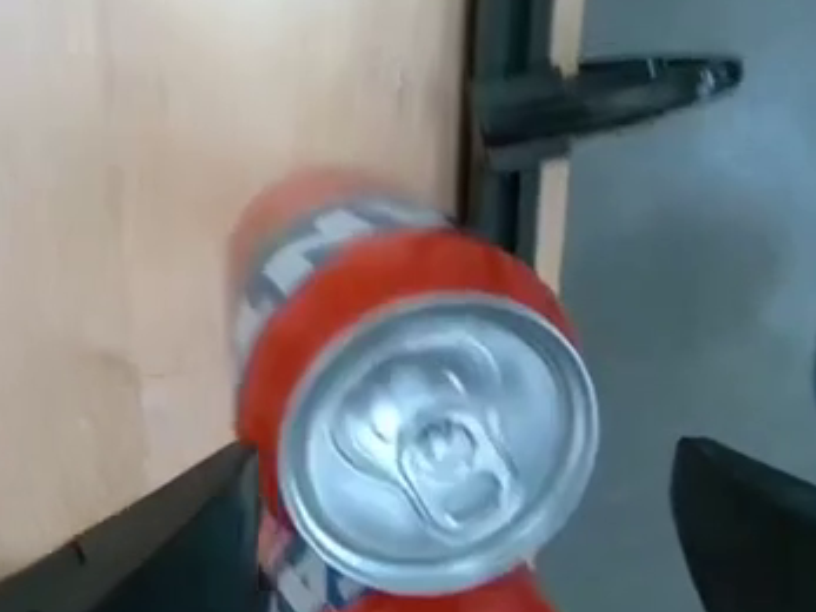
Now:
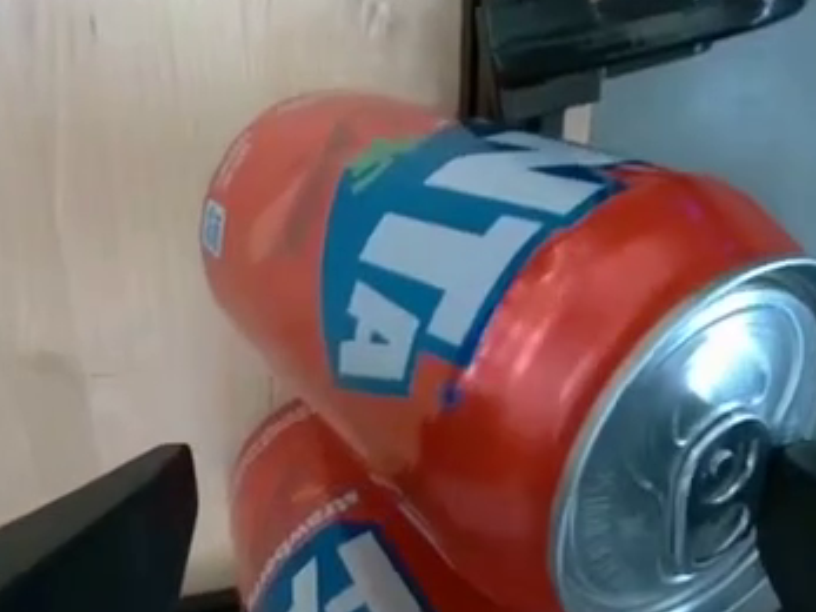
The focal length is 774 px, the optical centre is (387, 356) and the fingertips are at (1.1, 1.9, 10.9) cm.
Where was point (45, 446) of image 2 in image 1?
[105, 432]
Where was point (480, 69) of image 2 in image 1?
[473, 128]
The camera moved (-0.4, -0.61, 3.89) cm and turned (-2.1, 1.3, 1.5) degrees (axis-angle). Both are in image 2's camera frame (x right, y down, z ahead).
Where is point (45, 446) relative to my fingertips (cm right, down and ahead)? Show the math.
In image 1: (105, 432)
Lens distortion: small
With the camera's turn undone = (105, 432) rotated by (2.1, -1.3, -1.5) degrees = (88, 412)
Shift in x = 88 - 45 = 43 px
Pixels from centre = 88 - 387 = -299 px
Depth = (focal length × move right - pixels from centre × move ahead) / shift = (774 × (-0.4) - (-299) × 3.89) / 43 = (-309.6 - (-1163.11)) / 43 = 853.51 / 43 = 19.8 cm
Right of the camera = (x - centre x) × depth / focal length = (45 - 387) × 19.8 / 774 = -8.7 cm
Down from the camera = (y - centre y) × depth / focal length = (446 - 356) × 19.8 / 774 = 2.3 cm
From the fingertips = (right, down, depth) - fingertips = (-8.7, 2.3, 19.8) - (1.1, 1.9, 10.9) = (-9.8, 0.4, 8.9) cm
Is that point where the fingertips would close? no
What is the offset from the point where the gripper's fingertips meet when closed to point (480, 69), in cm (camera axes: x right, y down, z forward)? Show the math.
In image 1: (473, 128)
Lens distortion: small
With the camera's turn undone = (473, 128) rotated by (2.1, -1.3, -1.5) degrees = (450, 95)
Shift in x = 450 - 480 = -30 px
Pixels from centre = 450 - 387 = 63 px
Depth = (focal length × move right - pixels from centre × move ahead) / shift = (774 × (-0.4) - 63 × 3.89) / (-30) = (-309.6 - 245.07) / (-30) = -554.67 / (-30) = 18.5 cm
Right of the camera = (x - centre x) × depth / focal length = (480 - 387) × 18.5 / 774 = 2.2 cm
Down from the camera = (y - centre y) × depth / focal length = (69 - 356) × 18.5 / 774 = -6.9 cm
From the fingertips = (right, down, depth) - fingertips = (2.2, -6.9, 18.5) - (1.1, 1.9, 10.9) = (1.1, -8.8, 7.6) cm
Is that point where the fingertips would close? no
